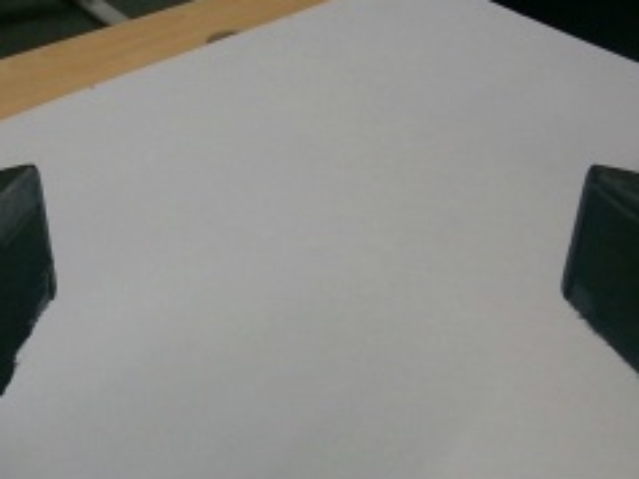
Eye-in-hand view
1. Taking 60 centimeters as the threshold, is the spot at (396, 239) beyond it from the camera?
No
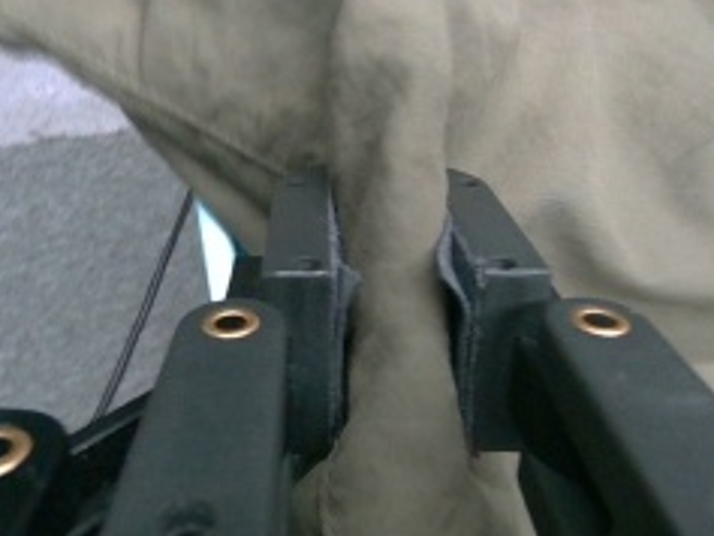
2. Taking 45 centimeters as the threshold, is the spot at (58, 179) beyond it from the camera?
Yes
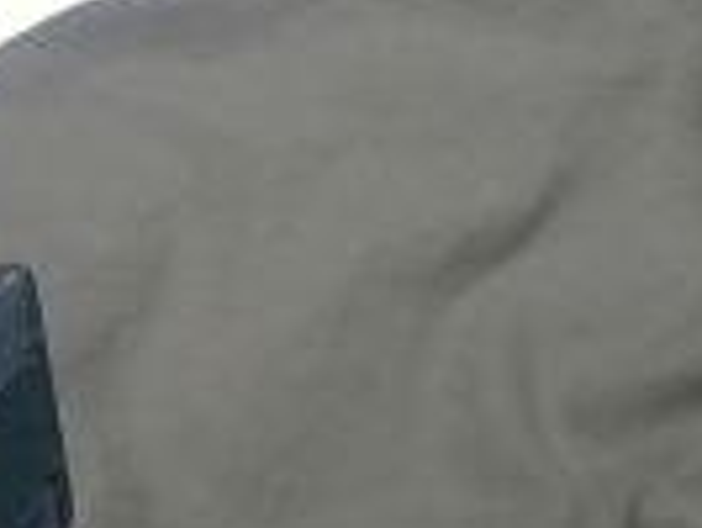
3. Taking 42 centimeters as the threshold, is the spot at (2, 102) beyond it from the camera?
No
